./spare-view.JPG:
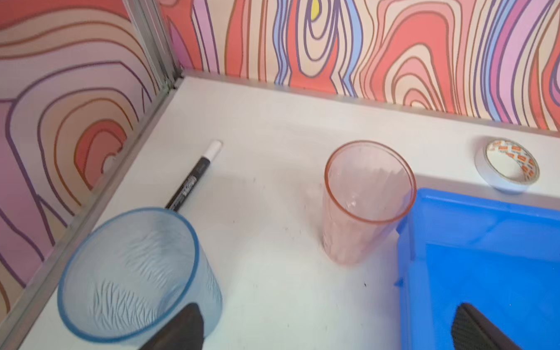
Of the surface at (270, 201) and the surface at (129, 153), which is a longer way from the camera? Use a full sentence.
Measured from the camera, the farther of the surface at (270, 201) and the surface at (129, 153) is the surface at (129, 153).

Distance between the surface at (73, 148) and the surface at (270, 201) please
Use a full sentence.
The straight-line distance between the surface at (73, 148) and the surface at (270, 201) is 0.269 metres.

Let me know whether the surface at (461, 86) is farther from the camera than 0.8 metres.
No

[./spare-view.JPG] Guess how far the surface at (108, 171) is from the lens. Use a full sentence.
The distance from the camera to the surface at (108, 171) is 0.477 metres.

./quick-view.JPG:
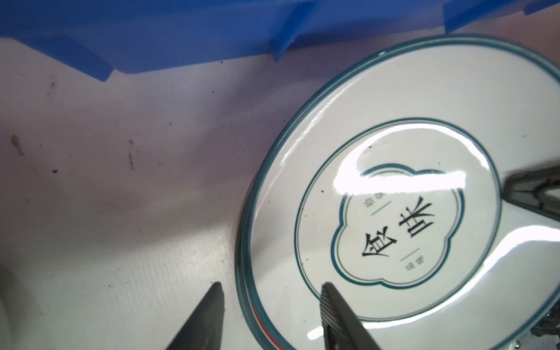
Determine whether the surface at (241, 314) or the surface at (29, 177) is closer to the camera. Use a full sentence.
Of the surface at (241, 314) and the surface at (29, 177), the one in front from the camera's view is the surface at (29, 177).

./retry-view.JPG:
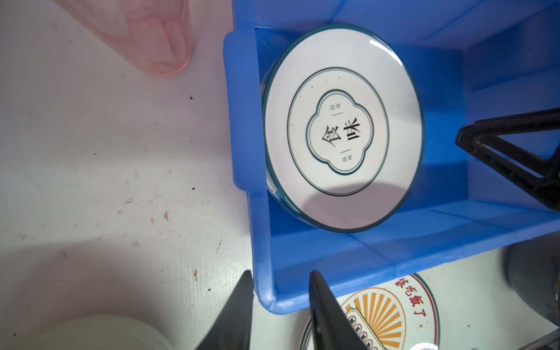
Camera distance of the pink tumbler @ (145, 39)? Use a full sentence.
The image puts the pink tumbler @ (145, 39) at a depth of 0.127 metres.

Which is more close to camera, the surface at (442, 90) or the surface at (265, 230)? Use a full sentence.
Between the surface at (442, 90) and the surface at (265, 230), the lens is nearest to the surface at (265, 230).

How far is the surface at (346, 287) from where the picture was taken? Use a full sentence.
The image puts the surface at (346, 287) at a depth of 0.138 metres.

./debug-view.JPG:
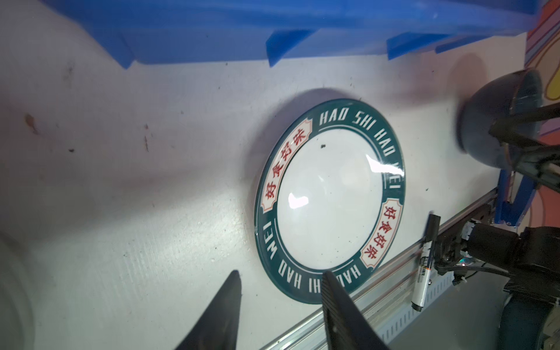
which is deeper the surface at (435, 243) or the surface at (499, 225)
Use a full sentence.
Between the surface at (435, 243) and the surface at (499, 225), the greater distance from the camera belongs to the surface at (499, 225).

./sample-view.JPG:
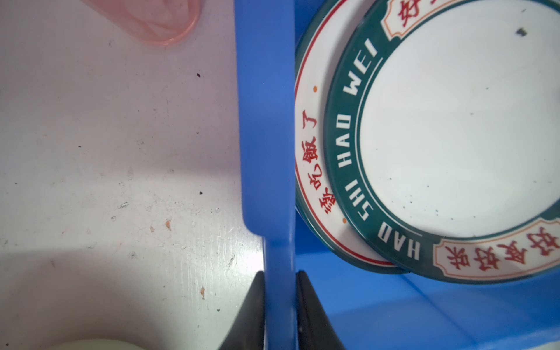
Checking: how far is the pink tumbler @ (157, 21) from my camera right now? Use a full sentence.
In camera coordinates, the pink tumbler @ (157, 21) has a depth of 0.138 metres.

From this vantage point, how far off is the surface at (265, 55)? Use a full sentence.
The scene depth at the surface at (265, 55) is 0.065 metres.

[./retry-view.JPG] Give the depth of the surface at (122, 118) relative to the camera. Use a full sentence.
The range from the camera to the surface at (122, 118) is 0.182 metres.

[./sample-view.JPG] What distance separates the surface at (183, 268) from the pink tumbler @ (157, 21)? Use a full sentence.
The real-world distance between the surface at (183, 268) and the pink tumbler @ (157, 21) is approximately 0.177 metres.

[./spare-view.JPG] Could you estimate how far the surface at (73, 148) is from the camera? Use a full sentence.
From the lens, the surface at (73, 148) is about 0.423 metres away.

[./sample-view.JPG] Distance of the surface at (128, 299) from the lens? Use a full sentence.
The distance between the lens and the surface at (128, 299) is 0.160 metres.

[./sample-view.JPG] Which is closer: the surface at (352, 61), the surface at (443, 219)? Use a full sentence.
The nearer to the camera, of the surface at (352, 61) and the surface at (443, 219), is the surface at (352, 61).

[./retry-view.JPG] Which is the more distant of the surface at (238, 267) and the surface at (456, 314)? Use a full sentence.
Looking at the surface at (238, 267) and the surface at (456, 314), the one further back is the surface at (456, 314).

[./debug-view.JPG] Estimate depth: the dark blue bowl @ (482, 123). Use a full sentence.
The z-distance from the camera to the dark blue bowl @ (482, 123) is 0.294 metres.

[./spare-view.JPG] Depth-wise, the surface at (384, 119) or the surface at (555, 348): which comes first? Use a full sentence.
Comparing how far the surface at (384, 119) and the surface at (555, 348) are from the camera, the nearer is the surface at (555, 348).

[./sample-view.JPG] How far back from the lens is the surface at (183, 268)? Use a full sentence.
The range from the camera to the surface at (183, 268) is 0.165 metres.

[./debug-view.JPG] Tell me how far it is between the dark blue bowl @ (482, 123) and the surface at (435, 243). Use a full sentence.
The segment joining the dark blue bowl @ (482, 123) and the surface at (435, 243) has a length of 0.187 metres.

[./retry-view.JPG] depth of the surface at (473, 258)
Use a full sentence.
The surface at (473, 258) has a depth from the camera of 0.320 metres.

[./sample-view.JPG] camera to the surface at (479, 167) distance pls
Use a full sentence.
The scene depth at the surface at (479, 167) is 0.143 metres.

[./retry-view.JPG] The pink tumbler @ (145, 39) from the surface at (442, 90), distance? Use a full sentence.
A string stretched from the pink tumbler @ (145, 39) to the surface at (442, 90) would measure 0.363 metres.

